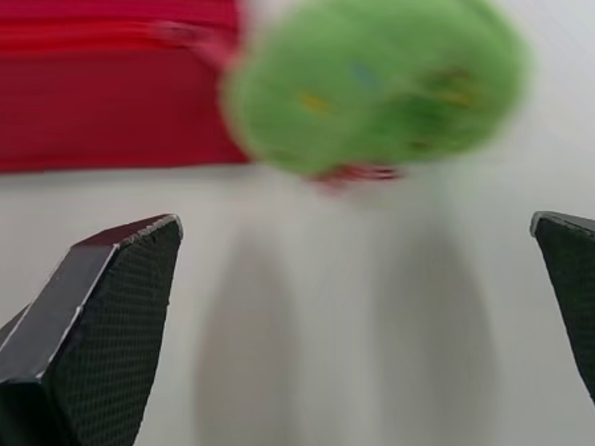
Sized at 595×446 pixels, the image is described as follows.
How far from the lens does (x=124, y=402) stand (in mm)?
73

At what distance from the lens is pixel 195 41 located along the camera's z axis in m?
0.129

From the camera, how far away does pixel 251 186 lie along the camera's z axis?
0.132 metres

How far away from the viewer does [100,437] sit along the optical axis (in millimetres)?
66

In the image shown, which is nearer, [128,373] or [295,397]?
[128,373]

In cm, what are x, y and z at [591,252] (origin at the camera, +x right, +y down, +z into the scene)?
(4.7, 0.5, 8.1)

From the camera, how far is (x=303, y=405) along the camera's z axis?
11.3 cm

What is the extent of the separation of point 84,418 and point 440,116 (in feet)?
0.306

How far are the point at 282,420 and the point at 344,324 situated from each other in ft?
0.082

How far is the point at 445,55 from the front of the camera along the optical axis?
0.342 ft

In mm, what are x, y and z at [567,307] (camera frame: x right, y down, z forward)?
(48, 15, 90)

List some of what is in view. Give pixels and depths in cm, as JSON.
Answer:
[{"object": "green tag", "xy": [372, 69], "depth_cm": 10.4}]

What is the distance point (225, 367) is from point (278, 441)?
1.9 cm

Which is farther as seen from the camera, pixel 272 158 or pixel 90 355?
pixel 272 158

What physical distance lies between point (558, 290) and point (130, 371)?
75 millimetres

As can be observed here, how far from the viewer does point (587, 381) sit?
8.2 cm

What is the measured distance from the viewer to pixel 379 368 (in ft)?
0.382
